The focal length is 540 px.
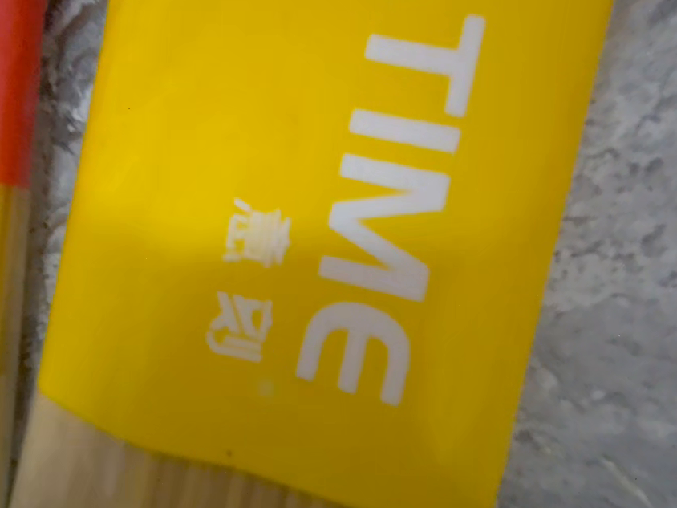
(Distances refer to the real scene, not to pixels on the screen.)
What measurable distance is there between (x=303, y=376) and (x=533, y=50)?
0.055 metres

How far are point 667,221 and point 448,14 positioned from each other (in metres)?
0.055

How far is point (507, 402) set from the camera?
90 mm

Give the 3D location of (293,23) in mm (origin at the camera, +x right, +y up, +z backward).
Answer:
(-8, 32, -81)

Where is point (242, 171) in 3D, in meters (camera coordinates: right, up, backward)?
(-0.015, 0.012, -0.081)

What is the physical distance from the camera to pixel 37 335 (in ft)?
0.352

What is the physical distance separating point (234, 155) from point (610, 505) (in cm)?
8.8

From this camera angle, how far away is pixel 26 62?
0.316ft

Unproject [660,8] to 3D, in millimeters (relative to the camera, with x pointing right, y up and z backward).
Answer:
(54, 40, -106)

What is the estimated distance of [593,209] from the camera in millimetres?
107

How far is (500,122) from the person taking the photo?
8.3 cm

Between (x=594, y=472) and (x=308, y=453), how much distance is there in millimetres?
56

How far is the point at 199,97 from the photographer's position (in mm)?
82

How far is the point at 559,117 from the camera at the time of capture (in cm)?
8.7

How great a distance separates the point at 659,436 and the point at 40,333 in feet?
0.394

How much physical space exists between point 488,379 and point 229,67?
0.194 ft

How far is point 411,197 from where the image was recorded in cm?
8.1

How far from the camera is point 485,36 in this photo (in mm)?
82
